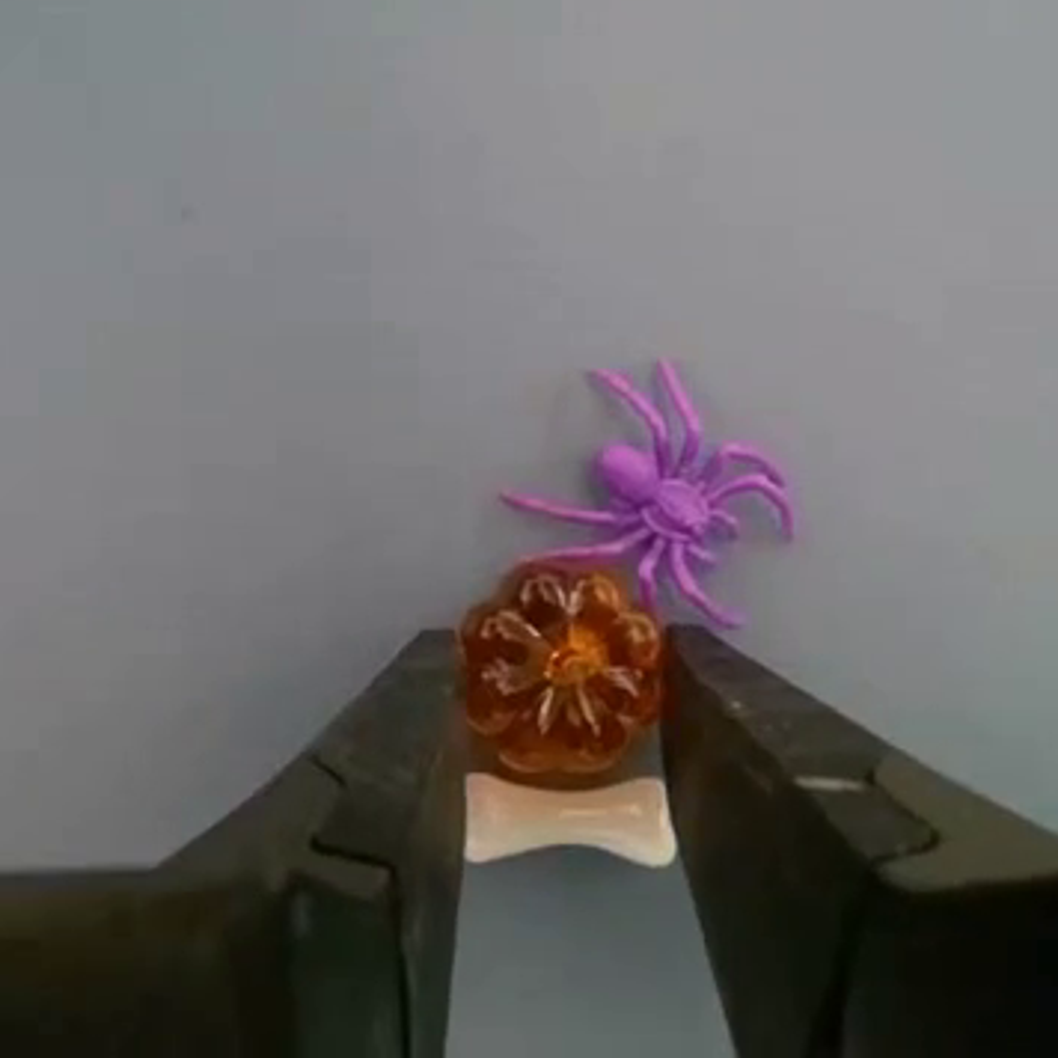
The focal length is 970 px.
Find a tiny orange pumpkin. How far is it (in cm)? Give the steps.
Position in the image: (563, 661)
Edges: (561, 563), (561, 786)
Apparent size = 786 - 563 = 223 px
Physical size ≈ 2.4 cm
Distance from the camera = focal length × physical size / apparent size = 970 × 2.4 / 223 = 10.4 cm
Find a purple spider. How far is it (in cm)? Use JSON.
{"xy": [670, 497], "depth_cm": 11.0}
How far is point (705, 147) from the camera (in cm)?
11.6
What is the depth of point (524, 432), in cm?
11.1
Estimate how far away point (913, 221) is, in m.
0.116
